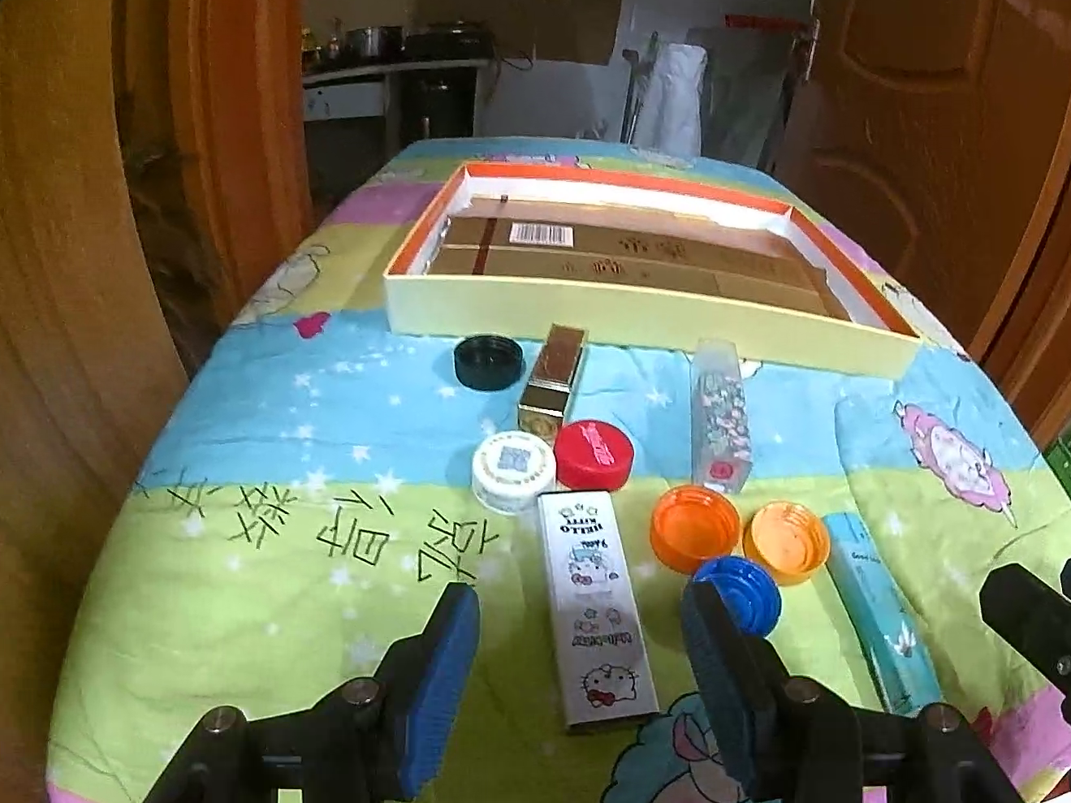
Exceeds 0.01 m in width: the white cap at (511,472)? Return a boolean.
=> true
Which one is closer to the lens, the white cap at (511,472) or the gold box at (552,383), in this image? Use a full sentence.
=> Of the white cap at (511,472) and the gold box at (552,383), the camera is closer to the white cap.
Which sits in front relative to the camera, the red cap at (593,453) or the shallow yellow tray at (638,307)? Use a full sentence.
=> Of the two, the red cap at (593,453) and the shallow yellow tray at (638,307), the one nearest the camera is the red cap.
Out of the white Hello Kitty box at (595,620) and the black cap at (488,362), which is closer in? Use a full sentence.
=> Comparing the white Hello Kitty box at (595,620) with the black cap at (488,362), the nearer to the camera is the white Hello Kitty box.
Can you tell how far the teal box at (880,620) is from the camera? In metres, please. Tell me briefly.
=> The teal box at (880,620) sits 0.142 m from the camera.
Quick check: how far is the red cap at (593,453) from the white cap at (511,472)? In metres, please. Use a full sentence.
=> The vector from the red cap at (593,453) to the white cap at (511,472) has a length of 0.030 m.
